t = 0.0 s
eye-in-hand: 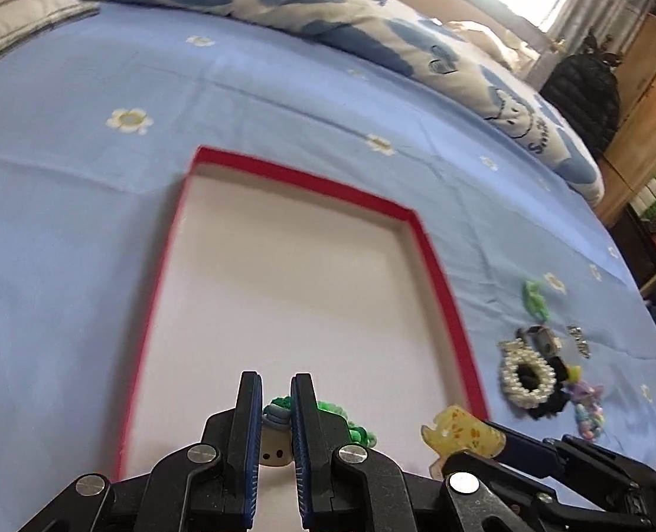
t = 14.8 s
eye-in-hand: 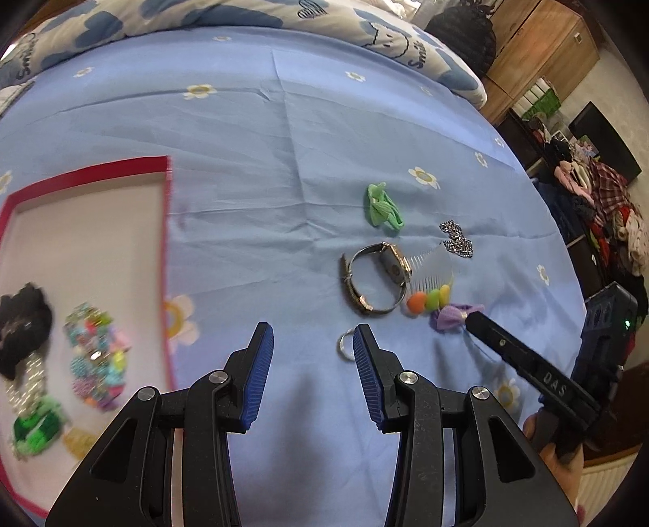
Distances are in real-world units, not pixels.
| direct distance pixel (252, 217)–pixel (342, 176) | 10.9cm |
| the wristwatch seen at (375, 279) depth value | 21.1cm |
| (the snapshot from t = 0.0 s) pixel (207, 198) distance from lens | 27.1cm |
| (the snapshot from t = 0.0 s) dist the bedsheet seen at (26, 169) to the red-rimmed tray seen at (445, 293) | 35.4cm |
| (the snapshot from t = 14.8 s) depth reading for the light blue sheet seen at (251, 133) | 24.1cm |
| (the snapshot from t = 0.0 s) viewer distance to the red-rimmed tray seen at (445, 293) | 28.8cm |
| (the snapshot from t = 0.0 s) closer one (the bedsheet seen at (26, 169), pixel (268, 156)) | the bedsheet seen at (26, 169) |
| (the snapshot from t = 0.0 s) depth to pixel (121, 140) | 27.6cm |
